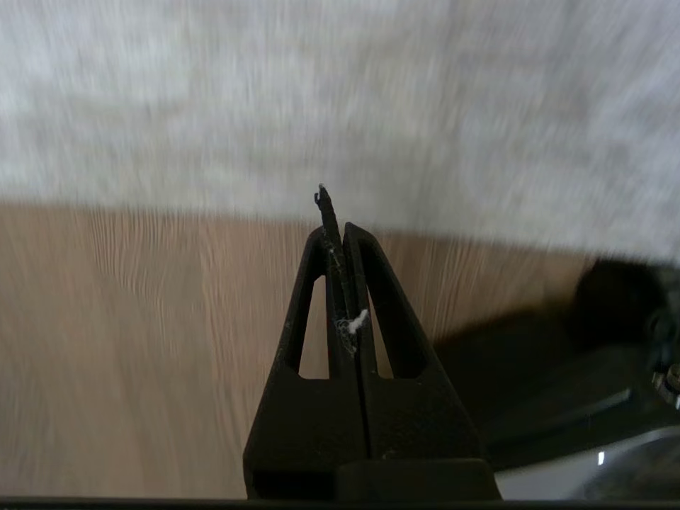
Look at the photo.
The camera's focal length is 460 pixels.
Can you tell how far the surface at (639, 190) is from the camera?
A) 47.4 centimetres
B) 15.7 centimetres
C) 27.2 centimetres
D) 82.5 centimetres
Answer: A
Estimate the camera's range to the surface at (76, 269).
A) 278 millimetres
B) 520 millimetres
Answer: B
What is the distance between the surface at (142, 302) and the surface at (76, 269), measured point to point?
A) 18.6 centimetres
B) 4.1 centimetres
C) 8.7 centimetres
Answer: C
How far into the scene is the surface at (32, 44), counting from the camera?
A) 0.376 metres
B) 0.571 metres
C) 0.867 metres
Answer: A
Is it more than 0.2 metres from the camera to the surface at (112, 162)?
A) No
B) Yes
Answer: B
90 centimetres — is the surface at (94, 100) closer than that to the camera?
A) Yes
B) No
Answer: A
